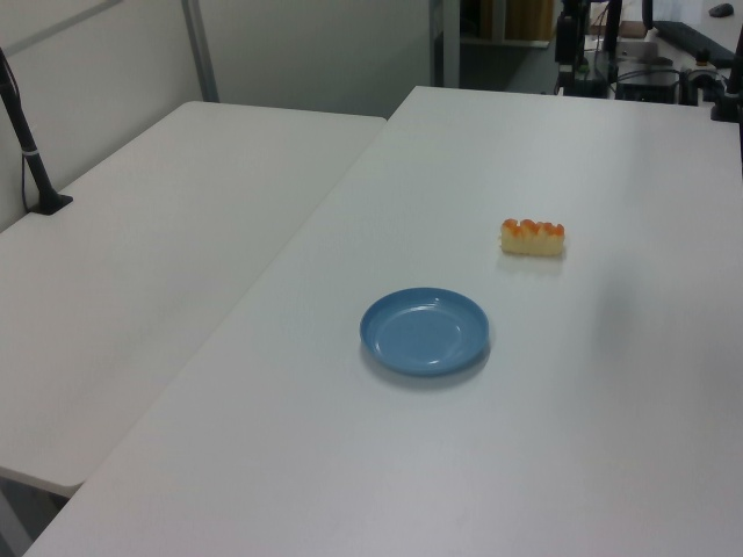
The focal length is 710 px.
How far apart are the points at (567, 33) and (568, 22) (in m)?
0.013
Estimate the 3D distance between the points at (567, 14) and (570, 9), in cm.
0.8
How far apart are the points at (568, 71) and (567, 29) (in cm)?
6.4
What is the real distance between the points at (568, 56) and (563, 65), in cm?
2.5
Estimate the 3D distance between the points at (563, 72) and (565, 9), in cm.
8.2
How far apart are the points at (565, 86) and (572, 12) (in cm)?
10.1
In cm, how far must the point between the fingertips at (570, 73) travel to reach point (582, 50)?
4.8
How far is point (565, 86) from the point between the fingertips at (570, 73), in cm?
4.9
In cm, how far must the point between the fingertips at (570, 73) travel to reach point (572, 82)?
5.0
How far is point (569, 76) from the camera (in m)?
0.988
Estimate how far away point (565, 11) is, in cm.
95.4
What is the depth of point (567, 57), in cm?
95.9
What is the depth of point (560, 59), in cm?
96.2
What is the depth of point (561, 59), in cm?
96.1
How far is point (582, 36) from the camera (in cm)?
96.8
